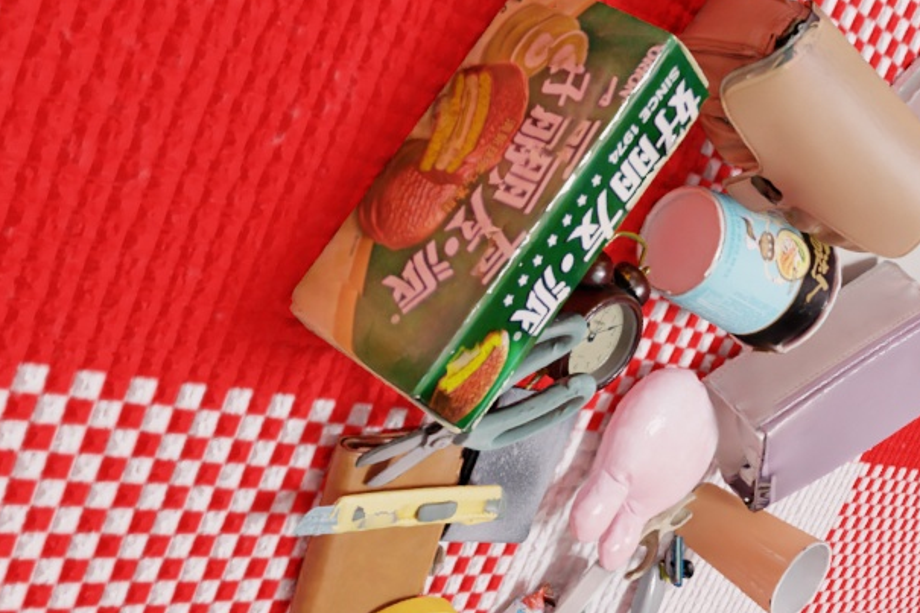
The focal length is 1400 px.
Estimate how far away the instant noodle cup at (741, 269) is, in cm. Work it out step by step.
Edges: (647, 217), (825, 319)
Physical size across the view ≈ 14.5 cm
Size in pixels = √((825 - 647)² + (319 - 217)²) = 205 px
Depth = focal length · physical size / size in pixels = 1400 · 14.5 / 205 = 99.0 cm
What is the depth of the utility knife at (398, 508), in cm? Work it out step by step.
Edges: (302, 516), (503, 501)
Physical size across the view ≈ 12.7 cm
Size in pixels = √((503 - 302)² + (516 - 501)²) = 202 px
Depth = focal length · physical size / size in pixels = 1400 · 12.7 / 202 = 88.0 cm
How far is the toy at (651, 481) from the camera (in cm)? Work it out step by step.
Edges: (707, 389), (572, 536)
Physical size across the view ≈ 15.3 cm
Size in pixels = √((707 - 572)² + (536 - 389)²) = 200 px
Depth = focal length · physical size / size in pixels = 1400 · 15.3 / 200 = 107.1 cm
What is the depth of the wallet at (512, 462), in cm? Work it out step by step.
Edges: (531, 391), (460, 542)
Physical size across the view ≈ 11.7 cm
Size in pixels = √((531 - 460)² + (542 - 391)²) = 167 px
Depth = focal length · physical size / size in pixels = 1400 · 11.7 / 167 = 98.1 cm
